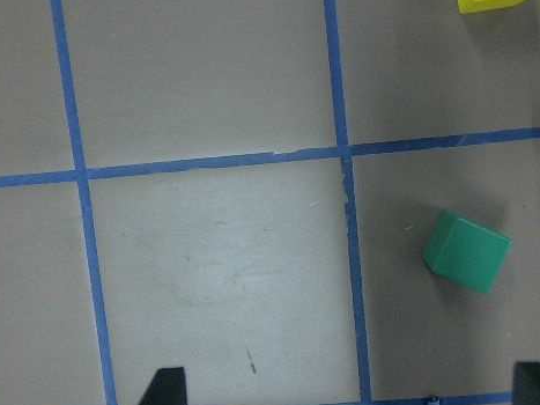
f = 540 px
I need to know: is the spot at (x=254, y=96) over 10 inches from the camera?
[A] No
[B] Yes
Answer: B
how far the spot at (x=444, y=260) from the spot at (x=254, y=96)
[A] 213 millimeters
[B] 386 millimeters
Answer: A
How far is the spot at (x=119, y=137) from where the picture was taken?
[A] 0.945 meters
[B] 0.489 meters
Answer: B
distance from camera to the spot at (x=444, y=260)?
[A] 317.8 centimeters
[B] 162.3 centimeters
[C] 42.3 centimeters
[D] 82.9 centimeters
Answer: C
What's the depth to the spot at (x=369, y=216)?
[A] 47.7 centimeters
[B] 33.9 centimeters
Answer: A
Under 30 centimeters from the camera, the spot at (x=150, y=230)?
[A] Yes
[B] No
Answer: B
